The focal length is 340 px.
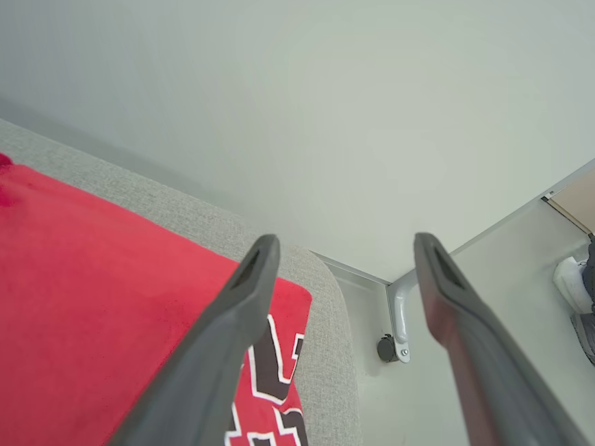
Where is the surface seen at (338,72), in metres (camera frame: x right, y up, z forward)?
(0.058, 0.216, 0.476)

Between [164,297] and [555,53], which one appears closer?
[164,297]

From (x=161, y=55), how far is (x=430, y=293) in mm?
510

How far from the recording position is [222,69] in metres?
0.48

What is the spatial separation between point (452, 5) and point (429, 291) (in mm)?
460

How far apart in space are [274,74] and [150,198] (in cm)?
28.2

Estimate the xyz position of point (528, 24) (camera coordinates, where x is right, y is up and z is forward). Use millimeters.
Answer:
(308, 266, 409)

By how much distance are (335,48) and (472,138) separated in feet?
0.91

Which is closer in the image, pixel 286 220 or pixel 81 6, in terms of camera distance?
pixel 81 6

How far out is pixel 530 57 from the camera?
440mm

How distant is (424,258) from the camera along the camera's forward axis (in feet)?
0.30

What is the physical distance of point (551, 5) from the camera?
1.280 ft

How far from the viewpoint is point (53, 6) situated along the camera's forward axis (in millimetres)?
432

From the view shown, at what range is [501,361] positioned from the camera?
6.3 cm

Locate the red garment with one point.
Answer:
(31, 279)

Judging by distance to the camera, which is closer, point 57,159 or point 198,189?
point 57,159

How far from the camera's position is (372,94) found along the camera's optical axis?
19.55 inches

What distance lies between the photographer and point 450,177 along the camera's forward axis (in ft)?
2.00
